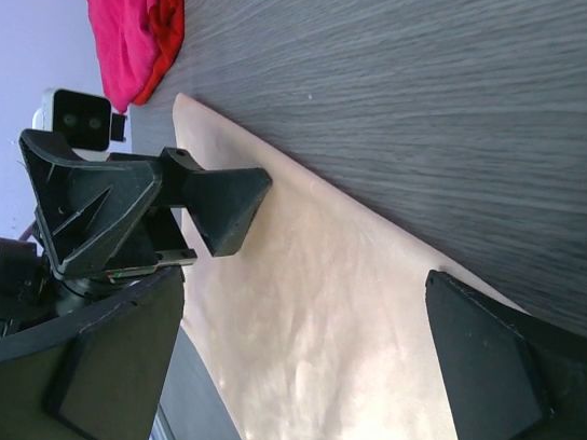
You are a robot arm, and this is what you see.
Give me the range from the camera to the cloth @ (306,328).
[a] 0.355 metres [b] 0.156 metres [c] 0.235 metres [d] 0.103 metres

c

